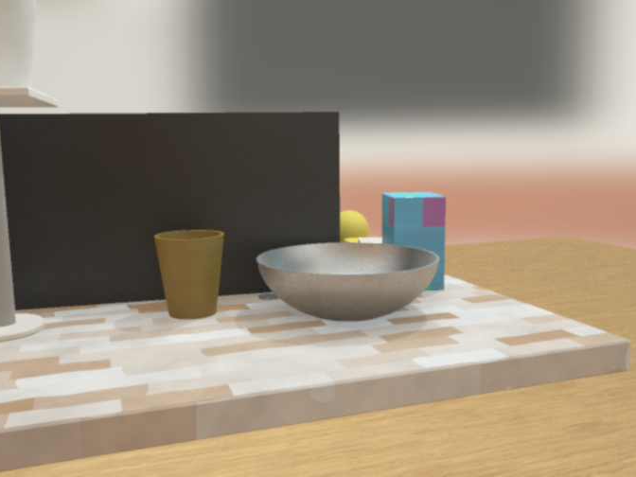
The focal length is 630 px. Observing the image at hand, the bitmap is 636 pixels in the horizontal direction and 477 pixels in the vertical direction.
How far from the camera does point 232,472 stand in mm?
1947

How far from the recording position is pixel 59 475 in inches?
76.00

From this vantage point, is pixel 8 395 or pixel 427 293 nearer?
pixel 8 395

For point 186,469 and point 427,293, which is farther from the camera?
point 186,469

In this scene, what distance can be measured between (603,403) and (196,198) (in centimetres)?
223.2

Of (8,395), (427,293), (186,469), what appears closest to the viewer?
(8,395)

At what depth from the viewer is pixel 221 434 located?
0.455m

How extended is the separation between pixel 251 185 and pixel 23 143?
0.847ft

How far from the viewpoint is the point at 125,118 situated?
27.65 inches

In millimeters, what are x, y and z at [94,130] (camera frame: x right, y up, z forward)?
(-252, 122, 695)

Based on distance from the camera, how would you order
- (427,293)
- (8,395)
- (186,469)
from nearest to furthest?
1. (8,395)
2. (427,293)
3. (186,469)

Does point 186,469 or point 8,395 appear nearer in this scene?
point 8,395

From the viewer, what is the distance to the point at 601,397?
2518 millimetres

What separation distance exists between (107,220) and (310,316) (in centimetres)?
26.2

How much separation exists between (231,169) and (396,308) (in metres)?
0.261

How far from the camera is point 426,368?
0.509 metres

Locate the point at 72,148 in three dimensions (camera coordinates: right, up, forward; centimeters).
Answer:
(-27.5, 10.1, 69.2)

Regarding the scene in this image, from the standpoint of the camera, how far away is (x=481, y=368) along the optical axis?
526 mm

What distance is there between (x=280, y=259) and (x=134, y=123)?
0.749 feet

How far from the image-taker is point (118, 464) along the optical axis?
200.0 cm

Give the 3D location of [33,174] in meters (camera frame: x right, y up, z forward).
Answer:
(-0.316, 0.071, 0.686)

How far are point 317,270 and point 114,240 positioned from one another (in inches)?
9.48

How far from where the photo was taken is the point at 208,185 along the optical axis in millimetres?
737
